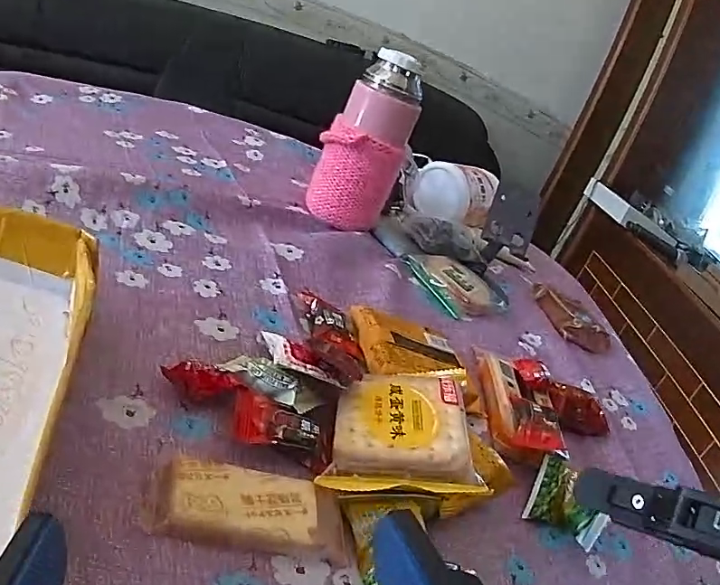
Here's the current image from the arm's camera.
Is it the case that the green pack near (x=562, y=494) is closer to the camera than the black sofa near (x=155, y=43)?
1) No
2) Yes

2

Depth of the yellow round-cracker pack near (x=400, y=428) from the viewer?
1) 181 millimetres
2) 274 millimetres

2

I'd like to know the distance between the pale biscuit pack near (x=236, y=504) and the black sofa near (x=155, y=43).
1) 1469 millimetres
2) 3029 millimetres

1

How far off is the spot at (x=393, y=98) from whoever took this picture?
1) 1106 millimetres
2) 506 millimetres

2

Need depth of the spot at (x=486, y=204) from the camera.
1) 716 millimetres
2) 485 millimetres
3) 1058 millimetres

1

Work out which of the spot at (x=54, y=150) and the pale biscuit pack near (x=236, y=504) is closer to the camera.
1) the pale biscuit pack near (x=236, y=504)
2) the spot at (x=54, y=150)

1

